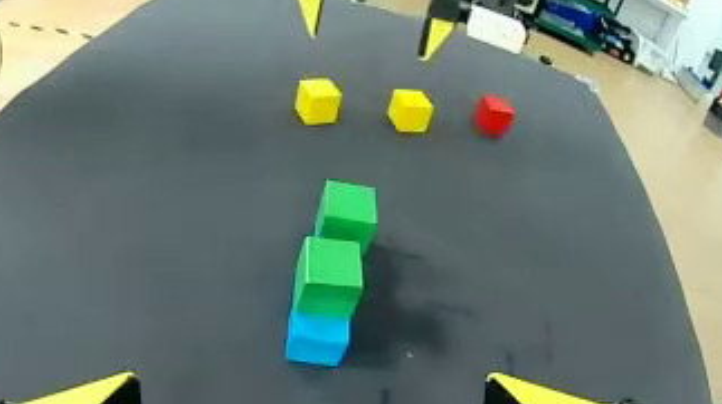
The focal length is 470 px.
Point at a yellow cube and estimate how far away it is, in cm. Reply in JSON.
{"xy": [412, 110], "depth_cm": 43.3}
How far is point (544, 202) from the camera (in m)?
0.41
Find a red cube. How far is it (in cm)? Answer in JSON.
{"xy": [490, 114], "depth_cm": 46.8}
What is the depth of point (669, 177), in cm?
211.8
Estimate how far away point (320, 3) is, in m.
0.34
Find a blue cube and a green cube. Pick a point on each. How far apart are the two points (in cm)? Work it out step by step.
Blue cube: pixel (318, 342), depth ≈ 24.4 cm
Green cube: pixel (327, 271), depth ≈ 23.5 cm
Offset in the image plane ≈ 4.0 cm
Depth offset = 24.4 − 23.5 = 0.9 cm
Total distance = √(offset in the image plane² + depth offset²) = √(4.0² + 0.9²) = 4.1 cm
